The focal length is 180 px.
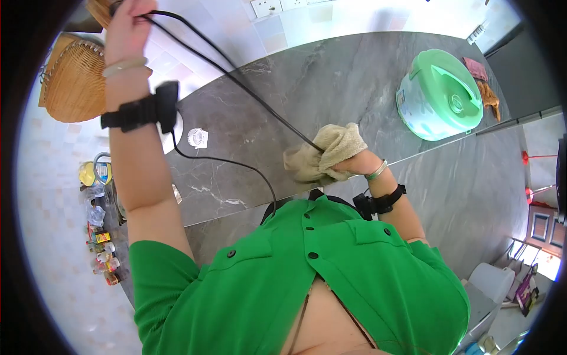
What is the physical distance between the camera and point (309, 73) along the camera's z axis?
64.2 centimetres

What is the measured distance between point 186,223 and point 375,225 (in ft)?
2.631

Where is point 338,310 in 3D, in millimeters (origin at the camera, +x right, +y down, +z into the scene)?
(43, 131, 144)

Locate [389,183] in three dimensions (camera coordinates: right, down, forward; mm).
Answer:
(194, 7, 341)

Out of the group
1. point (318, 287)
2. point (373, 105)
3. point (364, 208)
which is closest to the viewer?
point (318, 287)

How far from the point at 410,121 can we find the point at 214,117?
781 mm

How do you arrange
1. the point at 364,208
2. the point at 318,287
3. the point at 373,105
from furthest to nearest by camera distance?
the point at 373,105 > the point at 364,208 > the point at 318,287

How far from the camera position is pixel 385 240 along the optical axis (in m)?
0.204

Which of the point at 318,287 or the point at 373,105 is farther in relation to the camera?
the point at 373,105

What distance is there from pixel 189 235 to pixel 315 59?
1.878m

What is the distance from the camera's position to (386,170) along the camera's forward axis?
0.345 meters

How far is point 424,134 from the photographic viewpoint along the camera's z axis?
530 millimetres

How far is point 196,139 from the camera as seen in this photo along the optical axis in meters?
0.627

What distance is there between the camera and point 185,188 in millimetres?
716

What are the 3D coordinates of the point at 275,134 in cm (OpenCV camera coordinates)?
(-7.3, -16.5, 65.8)

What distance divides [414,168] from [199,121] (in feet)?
5.675

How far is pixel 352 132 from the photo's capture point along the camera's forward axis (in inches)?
12.62

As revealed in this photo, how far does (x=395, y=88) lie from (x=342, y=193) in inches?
36.19

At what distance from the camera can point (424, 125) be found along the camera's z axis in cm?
48.5

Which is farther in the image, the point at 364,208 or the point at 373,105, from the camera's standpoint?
the point at 373,105

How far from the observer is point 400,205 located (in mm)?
327

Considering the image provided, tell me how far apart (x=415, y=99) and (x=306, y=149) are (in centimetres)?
40.4
